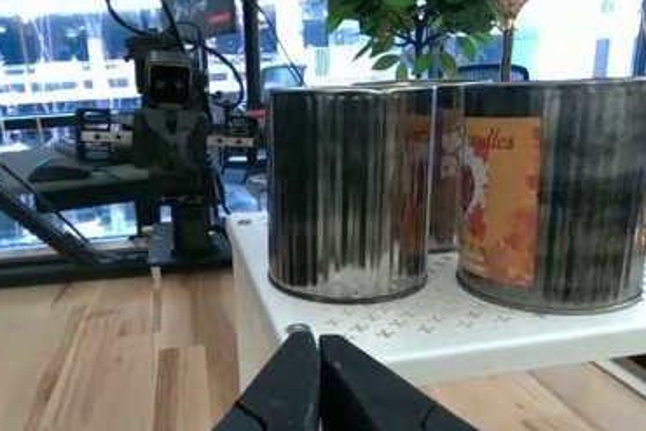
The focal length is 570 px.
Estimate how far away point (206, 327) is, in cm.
59.3
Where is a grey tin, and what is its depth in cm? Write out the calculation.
Location: (348, 133)
Edge pixels: (352, 88), (352, 301)
Size in pixels = 301 - 88 = 213 px
Actual size ~ 8.7 cm
Depth = focal length * actual size / size in pixels = 570 * 8.7 / 213 = 23.3 cm
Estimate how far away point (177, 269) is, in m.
0.749
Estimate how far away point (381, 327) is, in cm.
21.9
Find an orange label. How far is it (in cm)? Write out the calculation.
Location: (501, 154)
Edge pixels: (494, 282), (503, 118)
Size in pixels = sqrt((503 - 494)**2 + (282 - 118)**2) = 164 px
Actual size ~ 6.7 cm
Depth = focal length * actual size / size in pixels = 570 * 6.7 / 164 = 23.3 cm
